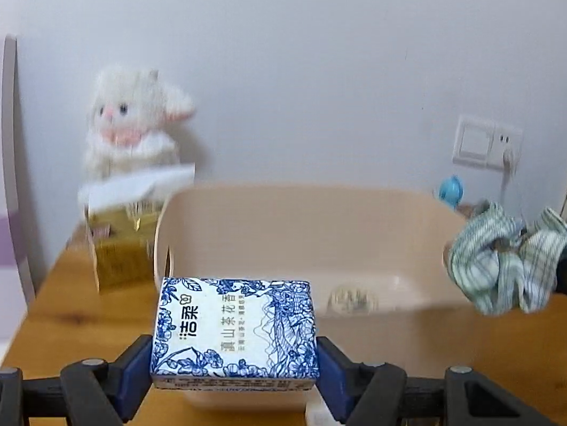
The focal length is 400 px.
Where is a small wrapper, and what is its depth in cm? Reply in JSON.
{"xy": [235, 335], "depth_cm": 14.0}
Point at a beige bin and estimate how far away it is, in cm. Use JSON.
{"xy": [378, 241], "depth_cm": 44.1}
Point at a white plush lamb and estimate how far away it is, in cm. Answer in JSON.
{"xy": [132, 106], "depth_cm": 49.7}
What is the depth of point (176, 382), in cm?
13.3
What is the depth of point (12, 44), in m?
0.508
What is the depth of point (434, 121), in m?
0.628
